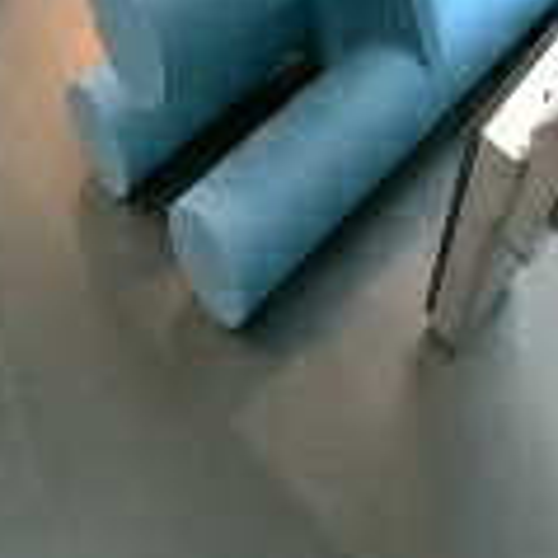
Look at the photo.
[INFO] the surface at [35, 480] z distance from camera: 113 millimeters
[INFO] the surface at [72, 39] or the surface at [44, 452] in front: The surface at [44, 452]
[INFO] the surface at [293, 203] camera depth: 122 millimeters
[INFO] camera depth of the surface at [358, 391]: 124 millimeters
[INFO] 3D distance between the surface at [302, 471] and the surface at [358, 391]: 15 millimeters
